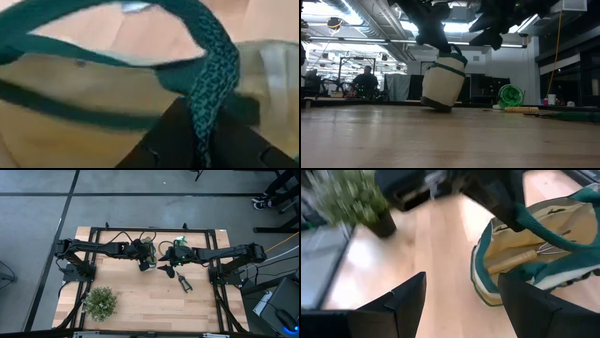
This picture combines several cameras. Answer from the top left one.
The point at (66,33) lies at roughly 32.0 cm from the camera.
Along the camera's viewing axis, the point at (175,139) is 7.8 cm out.
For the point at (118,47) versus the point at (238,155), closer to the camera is the point at (238,155).
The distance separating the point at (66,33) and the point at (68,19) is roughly 1.4 cm.
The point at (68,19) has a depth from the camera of 32.5 cm.
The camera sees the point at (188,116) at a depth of 9.1 cm.
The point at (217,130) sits 8.4 cm from the camera.
